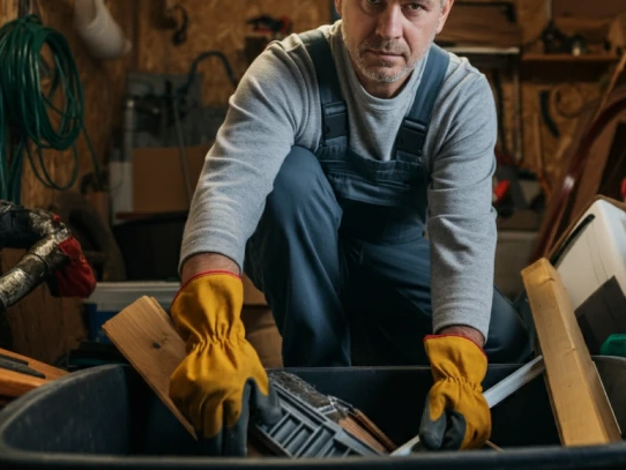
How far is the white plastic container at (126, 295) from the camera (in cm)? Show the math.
Edge pixels: (84, 304), (172, 299)
Actual size ≈ 27.5 cm
Apparent size = √((172 - 84)² + (304 - 299)²) = 88 px
Focal length ≈ 640 px
Depth = focal length · actual size / apparent size = 640 · 27.5 / 88 = 200.0 cm
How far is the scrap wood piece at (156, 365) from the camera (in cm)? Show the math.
Edge pixels: (103, 325), (195, 437)
Actual size ≈ 18.3 cm
Apparent size = √((195 - 103)² + (437 - 325)²) = 145 px
Depth = focal length · actual size / apparent size = 640 · 18.3 / 145 = 80.8 cm
